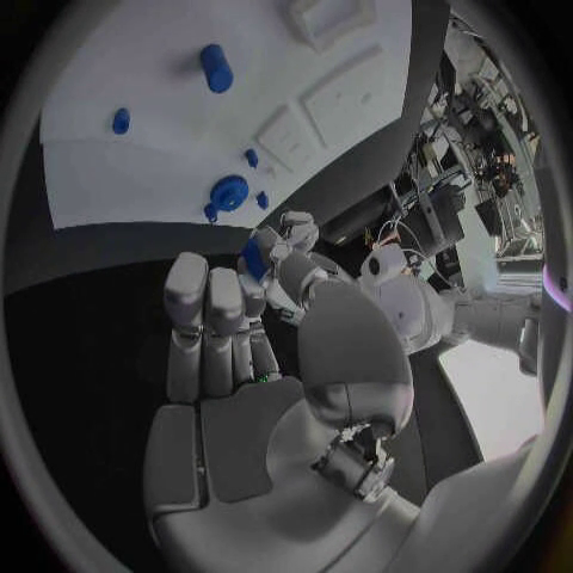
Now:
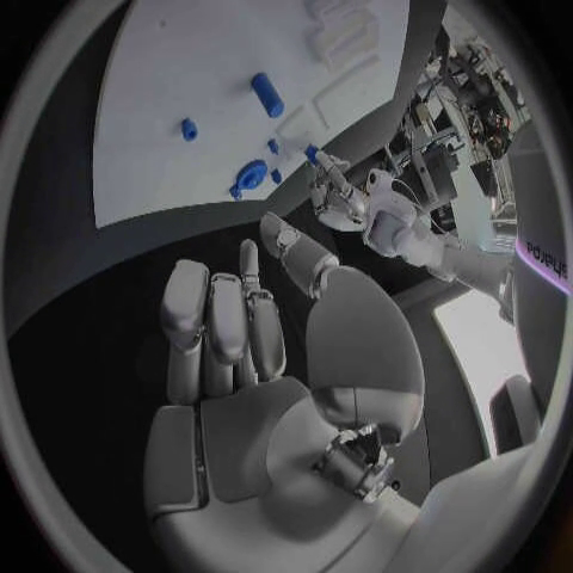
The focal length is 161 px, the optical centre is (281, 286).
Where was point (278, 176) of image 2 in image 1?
[264, 199]
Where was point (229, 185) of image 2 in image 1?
[203, 203]
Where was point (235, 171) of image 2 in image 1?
[208, 186]
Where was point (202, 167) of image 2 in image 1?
[161, 176]
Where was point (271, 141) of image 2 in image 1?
[249, 151]
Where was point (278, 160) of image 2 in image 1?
[262, 179]
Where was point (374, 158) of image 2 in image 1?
[378, 196]
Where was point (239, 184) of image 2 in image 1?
[214, 203]
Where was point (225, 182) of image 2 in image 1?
[195, 198]
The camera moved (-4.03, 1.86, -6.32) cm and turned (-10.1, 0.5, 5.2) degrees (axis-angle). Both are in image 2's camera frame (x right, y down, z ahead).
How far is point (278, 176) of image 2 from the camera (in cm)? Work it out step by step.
Match in image 1: (264, 199)
Lens distortion: too large to triangulate
Estimated depth ≈ 30.7 cm
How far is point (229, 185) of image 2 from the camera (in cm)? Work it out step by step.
Match in image 1: (203, 203)
Lens distortion: too large to triangulate
Estimated depth ≈ 26.4 cm
